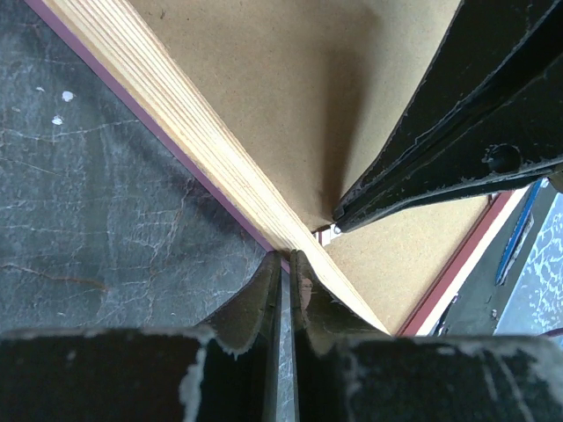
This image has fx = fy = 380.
sensor-to-surface at <46, 184> distance	11cm
sensor-to-surface at <1, 298> distance	11cm
sensor-to-surface at <197, 34> distance	11cm
sensor-to-surface at <477, 112> distance	10cm
sensor-to-surface at <482, 123> distance	10cm
sensor-to-surface at <111, 297> distance	13cm
